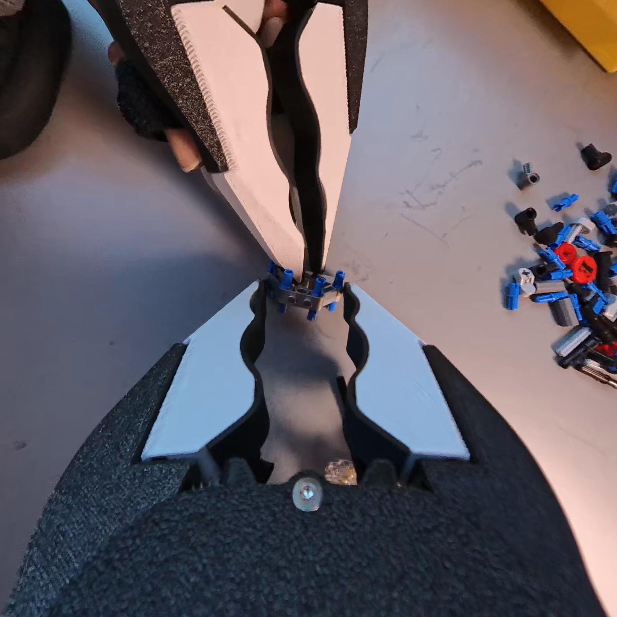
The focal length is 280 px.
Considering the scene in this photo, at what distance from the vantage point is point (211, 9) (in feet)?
0.27

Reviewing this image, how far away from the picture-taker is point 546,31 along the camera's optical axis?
0.19m

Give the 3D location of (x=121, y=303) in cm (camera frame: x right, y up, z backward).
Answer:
(-10.5, 0.3, -15.6)

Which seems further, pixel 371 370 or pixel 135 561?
pixel 371 370

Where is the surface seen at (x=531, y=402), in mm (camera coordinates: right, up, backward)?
(128, -54, -160)

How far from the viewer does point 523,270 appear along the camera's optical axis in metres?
0.16

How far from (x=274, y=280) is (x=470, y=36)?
20.6 centimetres

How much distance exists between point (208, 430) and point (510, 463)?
68 mm

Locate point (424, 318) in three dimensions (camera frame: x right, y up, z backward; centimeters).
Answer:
(6.7, -0.6, -16.3)

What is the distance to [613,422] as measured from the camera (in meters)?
0.16

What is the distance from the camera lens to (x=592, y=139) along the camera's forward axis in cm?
18.1

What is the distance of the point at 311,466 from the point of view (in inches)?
5.94

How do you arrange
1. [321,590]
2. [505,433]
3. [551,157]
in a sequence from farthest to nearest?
[551,157], [505,433], [321,590]

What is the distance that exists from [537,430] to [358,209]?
16.4 centimetres

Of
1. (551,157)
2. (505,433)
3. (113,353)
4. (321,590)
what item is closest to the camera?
(321,590)

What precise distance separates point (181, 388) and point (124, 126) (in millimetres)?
175

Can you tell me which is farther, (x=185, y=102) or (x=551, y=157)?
(x=551, y=157)

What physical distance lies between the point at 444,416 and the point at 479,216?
148mm

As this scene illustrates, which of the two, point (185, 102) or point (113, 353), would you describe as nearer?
point (185, 102)

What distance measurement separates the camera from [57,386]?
149mm

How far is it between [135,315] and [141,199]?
2.67 inches

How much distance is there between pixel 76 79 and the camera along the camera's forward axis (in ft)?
0.56

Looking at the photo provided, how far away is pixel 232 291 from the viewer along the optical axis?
0.526 ft
